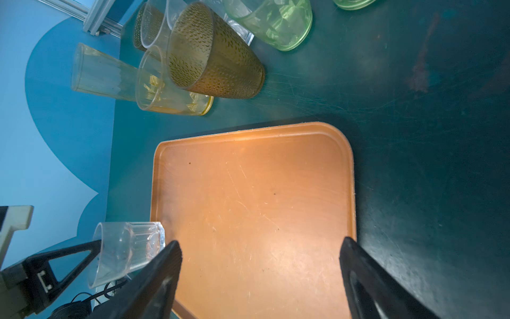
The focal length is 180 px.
Figure out the distance from the fingertips to the tall amber tumbler. In centimetres, please. Spell it out.
fourteen centimetres
How far past the fingertips, in the pointing direction, is the orange tray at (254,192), in centimetres? Spell it out.
twelve centimetres
